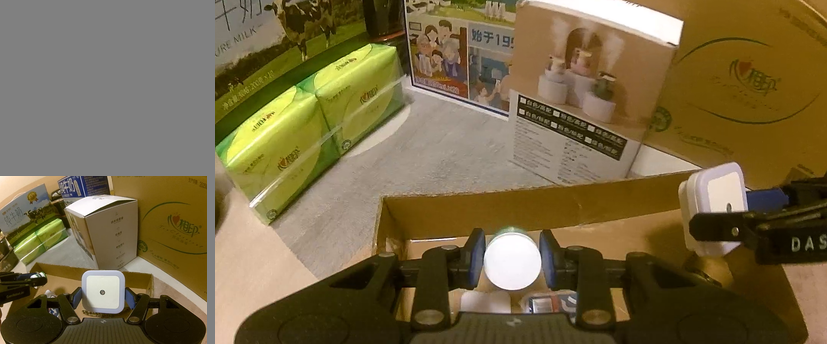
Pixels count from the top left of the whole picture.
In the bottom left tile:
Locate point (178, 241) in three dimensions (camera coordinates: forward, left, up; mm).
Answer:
(179, -159, 42)

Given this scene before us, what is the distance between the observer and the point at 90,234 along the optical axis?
0.606 feet

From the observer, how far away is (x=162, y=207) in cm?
16.8

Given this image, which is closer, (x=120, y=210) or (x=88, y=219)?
(x=88, y=219)

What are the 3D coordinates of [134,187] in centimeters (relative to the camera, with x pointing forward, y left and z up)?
(18.5, -7.0, 16.3)

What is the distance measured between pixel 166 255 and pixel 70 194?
377 mm

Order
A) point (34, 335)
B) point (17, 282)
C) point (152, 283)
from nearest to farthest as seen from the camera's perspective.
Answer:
point (34, 335), point (17, 282), point (152, 283)

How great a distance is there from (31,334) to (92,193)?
327 millimetres

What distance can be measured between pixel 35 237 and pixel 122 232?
36.7cm

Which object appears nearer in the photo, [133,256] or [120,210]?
[120,210]

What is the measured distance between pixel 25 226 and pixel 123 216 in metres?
0.435

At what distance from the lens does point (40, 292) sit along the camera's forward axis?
279 mm

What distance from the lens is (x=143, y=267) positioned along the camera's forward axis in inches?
11.57

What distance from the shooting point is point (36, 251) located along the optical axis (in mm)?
403

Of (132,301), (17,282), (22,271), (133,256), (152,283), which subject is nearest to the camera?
(132,301)

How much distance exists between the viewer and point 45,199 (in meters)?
0.362

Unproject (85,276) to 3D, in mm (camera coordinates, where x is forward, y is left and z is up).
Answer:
(138, 25, -22)

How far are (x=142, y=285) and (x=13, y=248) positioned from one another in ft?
1.834

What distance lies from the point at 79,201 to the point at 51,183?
1.504m

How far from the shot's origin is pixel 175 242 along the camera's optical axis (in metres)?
0.188

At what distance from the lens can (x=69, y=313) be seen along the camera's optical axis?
0.063 m

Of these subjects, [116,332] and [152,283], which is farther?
[152,283]

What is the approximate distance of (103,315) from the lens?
0.624ft
